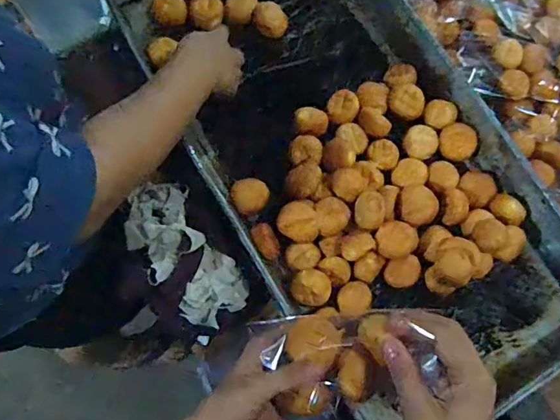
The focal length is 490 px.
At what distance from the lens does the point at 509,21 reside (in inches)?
32.00

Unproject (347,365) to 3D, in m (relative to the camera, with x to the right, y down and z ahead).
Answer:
(0.059, 0.134, 0.405)

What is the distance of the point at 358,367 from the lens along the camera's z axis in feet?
1.324

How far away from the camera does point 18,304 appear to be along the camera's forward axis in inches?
25.63

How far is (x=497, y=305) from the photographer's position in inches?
25.69

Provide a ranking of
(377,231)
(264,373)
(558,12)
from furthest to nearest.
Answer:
(558,12)
(377,231)
(264,373)

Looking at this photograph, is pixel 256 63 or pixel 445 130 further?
pixel 256 63

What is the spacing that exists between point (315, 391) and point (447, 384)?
122 millimetres

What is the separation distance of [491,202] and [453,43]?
0.309 m

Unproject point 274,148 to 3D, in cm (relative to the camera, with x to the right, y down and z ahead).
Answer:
(-0.3, -9.5, 80.9)

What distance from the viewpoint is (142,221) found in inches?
27.29

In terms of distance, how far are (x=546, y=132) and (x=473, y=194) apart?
18.6 cm

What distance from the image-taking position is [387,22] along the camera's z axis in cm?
81.3

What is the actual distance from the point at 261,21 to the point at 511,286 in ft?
1.829

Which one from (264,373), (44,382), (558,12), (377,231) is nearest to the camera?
(264,373)

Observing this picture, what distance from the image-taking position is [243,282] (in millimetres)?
659

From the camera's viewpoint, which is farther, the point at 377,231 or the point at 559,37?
the point at 559,37

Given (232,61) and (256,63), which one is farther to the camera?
(256,63)

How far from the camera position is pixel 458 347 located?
36.1 centimetres

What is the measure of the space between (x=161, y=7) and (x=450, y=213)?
21.40 inches

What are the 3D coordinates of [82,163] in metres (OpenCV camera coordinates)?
(-0.183, -0.041, 0.496)

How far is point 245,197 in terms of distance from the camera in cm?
67.5

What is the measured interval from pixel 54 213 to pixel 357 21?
1.818 ft
